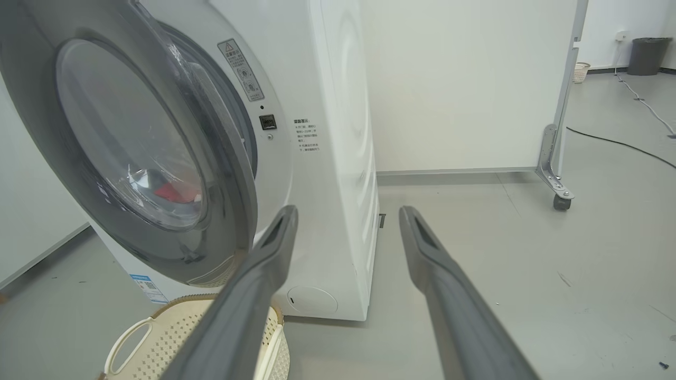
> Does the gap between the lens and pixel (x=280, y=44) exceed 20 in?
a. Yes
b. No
b. No
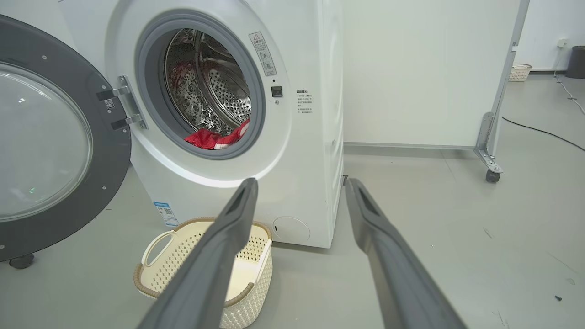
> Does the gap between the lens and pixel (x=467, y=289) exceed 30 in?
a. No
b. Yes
a. No
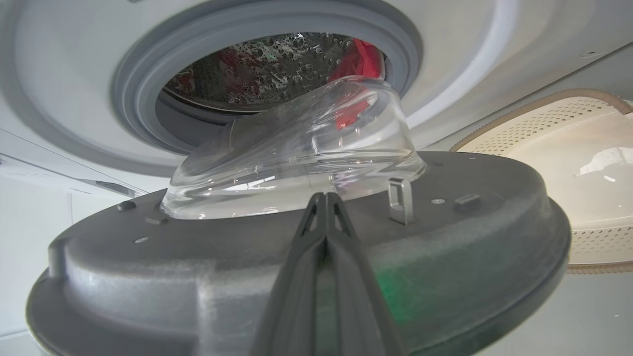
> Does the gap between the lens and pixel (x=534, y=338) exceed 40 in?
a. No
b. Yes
a. No
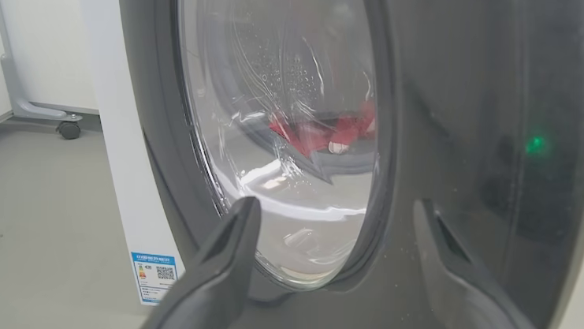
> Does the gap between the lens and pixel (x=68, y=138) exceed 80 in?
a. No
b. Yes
a. No
